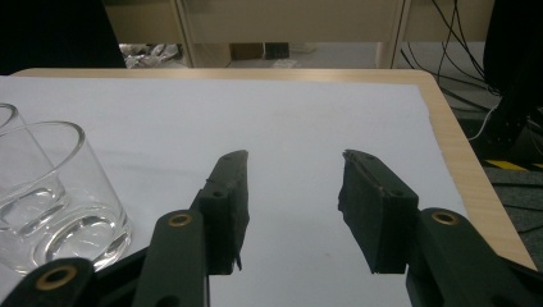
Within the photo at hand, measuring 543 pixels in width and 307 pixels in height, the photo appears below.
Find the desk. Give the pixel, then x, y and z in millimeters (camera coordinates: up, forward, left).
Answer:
(474, 192), at (-32, 232, -170)

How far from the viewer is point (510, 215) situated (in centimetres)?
94.3

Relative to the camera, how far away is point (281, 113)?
32.1cm

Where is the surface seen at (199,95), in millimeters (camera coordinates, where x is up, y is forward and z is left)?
(79, 374, 97)

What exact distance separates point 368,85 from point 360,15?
1.277 m

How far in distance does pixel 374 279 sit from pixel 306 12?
153.8 centimetres

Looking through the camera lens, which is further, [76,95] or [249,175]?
[76,95]

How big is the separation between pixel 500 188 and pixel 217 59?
1.825 m

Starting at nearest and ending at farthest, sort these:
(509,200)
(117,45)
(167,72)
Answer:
(167,72) < (509,200) < (117,45)

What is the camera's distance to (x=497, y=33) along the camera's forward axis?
1.142m

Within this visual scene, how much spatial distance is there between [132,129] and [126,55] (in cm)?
263.9

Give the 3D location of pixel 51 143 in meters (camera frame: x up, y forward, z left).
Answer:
(0.006, 0.175, 0.139)

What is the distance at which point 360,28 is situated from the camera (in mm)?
1465

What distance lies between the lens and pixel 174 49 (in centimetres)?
247.0

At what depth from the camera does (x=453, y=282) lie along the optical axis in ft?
0.162

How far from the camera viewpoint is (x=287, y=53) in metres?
2.303

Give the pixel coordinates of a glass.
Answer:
(62, 197)

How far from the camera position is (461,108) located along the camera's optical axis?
1.506 meters

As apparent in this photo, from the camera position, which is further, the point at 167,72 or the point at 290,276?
the point at 167,72

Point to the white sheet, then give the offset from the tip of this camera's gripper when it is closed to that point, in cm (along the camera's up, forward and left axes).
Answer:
(306, 120), offset (4.3, 19.3, -3.0)
